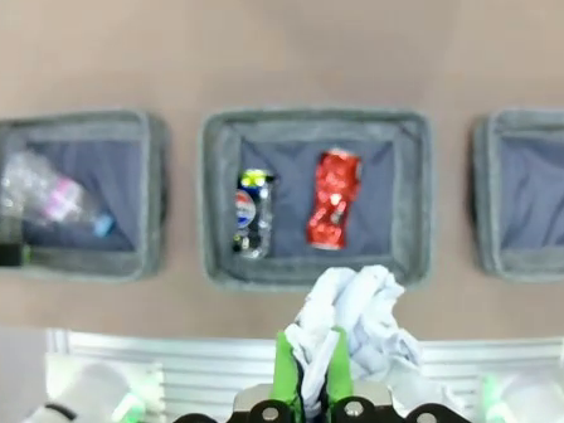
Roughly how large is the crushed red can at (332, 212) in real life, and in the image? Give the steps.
Physical span: about 12.5 cm
Edge pixels: (327, 248), (342, 149)
Apparent span = sqrt((342 - 327)^2 + (248 - 149)^2) = 100 px
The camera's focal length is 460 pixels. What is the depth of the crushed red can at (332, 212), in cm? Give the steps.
Distance = focal length * physical span / apparent span = 460 * 12.5 / 100 = 57.5 cm
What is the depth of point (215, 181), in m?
0.596
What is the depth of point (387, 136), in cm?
59.9
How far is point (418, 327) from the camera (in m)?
0.633
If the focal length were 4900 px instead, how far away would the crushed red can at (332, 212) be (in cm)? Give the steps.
Distance = focal length * physical span / apparent span = 4900 * 12.5 / 100 = 612.5 cm
